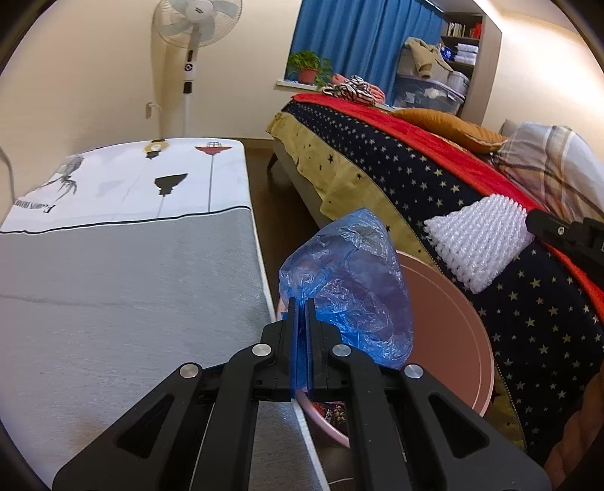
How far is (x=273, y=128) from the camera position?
103.2 cm

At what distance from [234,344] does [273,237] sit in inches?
28.13

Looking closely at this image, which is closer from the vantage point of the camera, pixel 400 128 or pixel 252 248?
pixel 252 248

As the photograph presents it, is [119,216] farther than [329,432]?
Yes

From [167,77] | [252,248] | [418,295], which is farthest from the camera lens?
[167,77]

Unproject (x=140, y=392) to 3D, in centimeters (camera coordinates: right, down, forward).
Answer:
(-10.4, 9.4, 10.0)

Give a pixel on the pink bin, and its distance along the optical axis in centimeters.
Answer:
(461, 340), 22.6 centimeters

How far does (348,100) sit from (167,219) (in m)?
0.861

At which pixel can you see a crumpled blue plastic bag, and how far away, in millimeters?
(351, 287), 127 millimeters

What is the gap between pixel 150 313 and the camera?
0.148 m

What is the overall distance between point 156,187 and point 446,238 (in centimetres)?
35.4

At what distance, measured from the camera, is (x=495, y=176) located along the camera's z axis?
10.22 inches

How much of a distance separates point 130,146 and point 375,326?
580 millimetres

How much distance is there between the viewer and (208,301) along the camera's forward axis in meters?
0.169

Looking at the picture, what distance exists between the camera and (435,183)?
278 mm

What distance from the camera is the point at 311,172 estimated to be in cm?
65.2

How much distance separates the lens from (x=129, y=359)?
11.5 cm

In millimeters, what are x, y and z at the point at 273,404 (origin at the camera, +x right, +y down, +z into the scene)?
(-17, 95, 117)

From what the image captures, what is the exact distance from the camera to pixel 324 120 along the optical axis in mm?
586
